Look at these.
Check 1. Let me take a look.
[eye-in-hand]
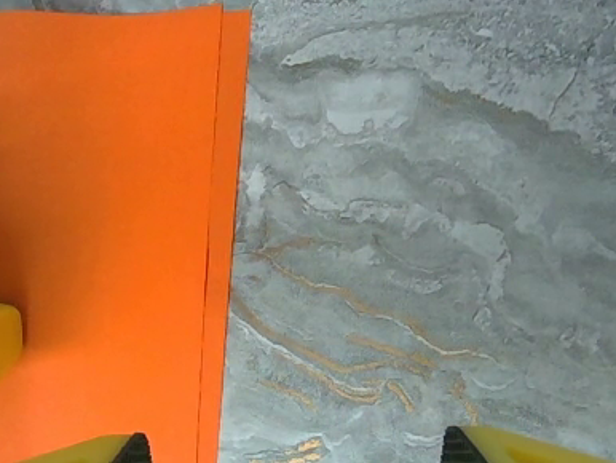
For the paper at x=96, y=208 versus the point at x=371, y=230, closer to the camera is the point at x=371, y=230.
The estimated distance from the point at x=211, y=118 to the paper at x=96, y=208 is 0.046 metres.
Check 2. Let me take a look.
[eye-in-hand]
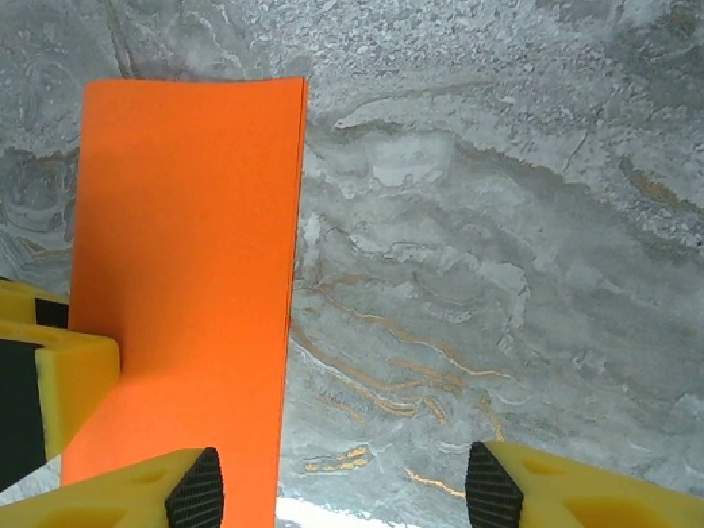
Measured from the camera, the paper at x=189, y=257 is 0.182 metres away.
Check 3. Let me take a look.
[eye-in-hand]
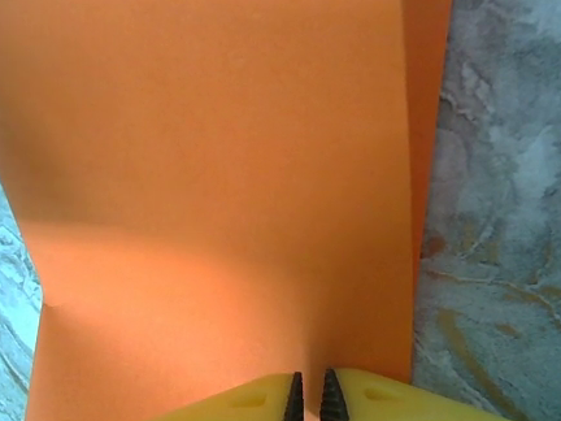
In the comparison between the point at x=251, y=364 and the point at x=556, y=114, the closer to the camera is the point at x=556, y=114.
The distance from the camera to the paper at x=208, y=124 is 0.092 metres.
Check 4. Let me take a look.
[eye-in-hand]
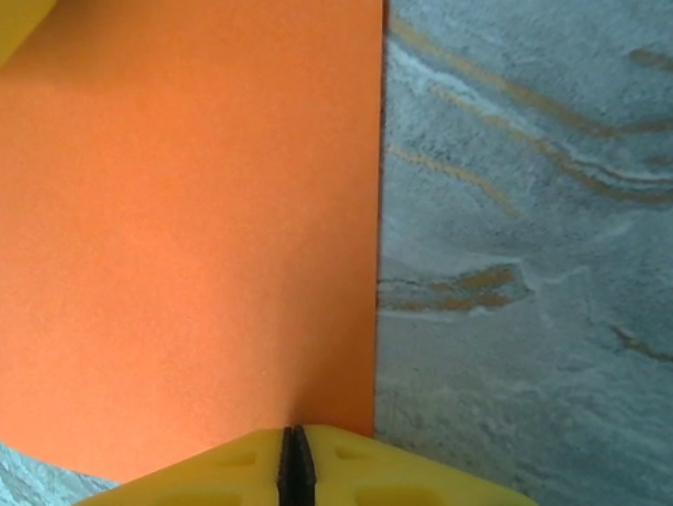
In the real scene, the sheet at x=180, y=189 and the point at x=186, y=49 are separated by 0.022 metres, point to point.
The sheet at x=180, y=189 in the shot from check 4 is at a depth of 0.087 metres.
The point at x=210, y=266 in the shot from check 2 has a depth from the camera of 0.179 metres.
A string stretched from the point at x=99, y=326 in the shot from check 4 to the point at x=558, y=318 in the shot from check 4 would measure 0.081 metres.
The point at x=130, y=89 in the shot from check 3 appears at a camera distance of 0.100 metres.
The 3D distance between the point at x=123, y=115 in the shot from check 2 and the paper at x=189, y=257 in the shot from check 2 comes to 0.061 metres.
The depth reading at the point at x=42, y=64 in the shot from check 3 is 0.113 metres.
